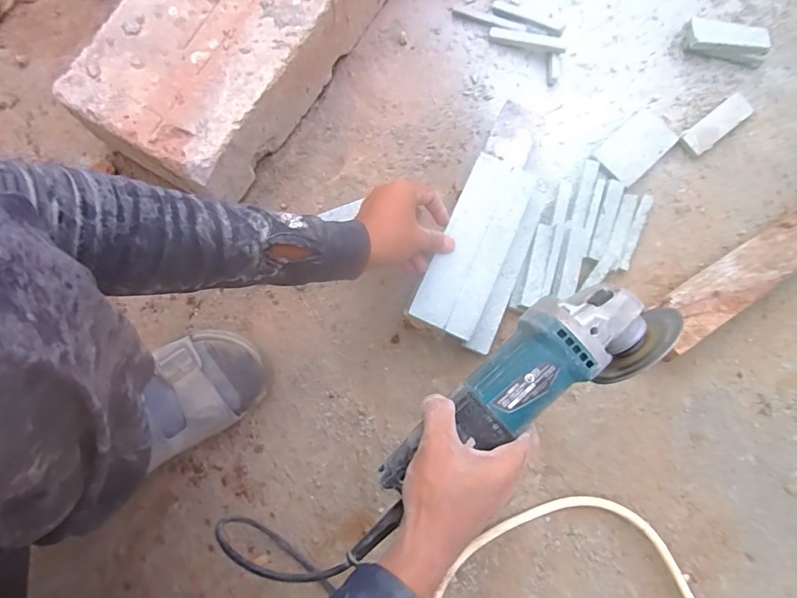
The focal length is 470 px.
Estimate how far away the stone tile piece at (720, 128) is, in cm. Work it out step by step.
Opposite edges: (686, 149), (747, 101)
Real size ≈ 9.7 cm
Apparent size = √((747 − 686)² + (149 − 101)²) = 78 px
Distance from the camera = focal length × real size ÷ apparent size = 470 × 9.7 ÷ 78 = 58.4 cm
